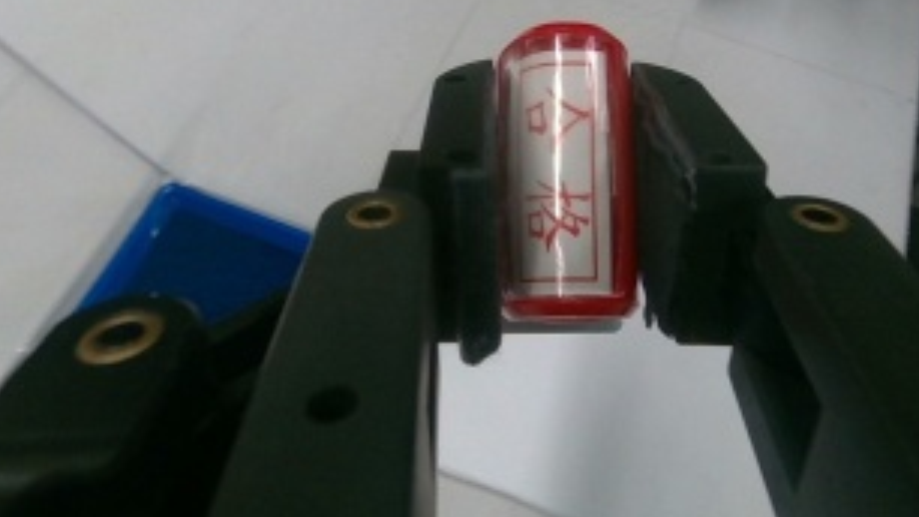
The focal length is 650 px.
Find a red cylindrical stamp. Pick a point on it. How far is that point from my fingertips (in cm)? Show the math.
Where the fingertips would meet: at (545, 152), depth ≈ 10.8 cm
Red cylindrical stamp: at (566, 205), depth ≈ 10.2 cm
Ahead = object depth − fingertip depth = 10.2 − 10.8 = -0.6 cm
Right of the fingertips ≈ 0.3 cm
Down from the fingertips ≈ 0.9 cm
Total distance = √(ahead² + right² + down²) = √((-0.6)² + 0.3² + 0.9²) = 1.1 cm
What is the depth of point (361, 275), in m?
0.07
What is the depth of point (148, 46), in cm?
28.1
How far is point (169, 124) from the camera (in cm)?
26.2
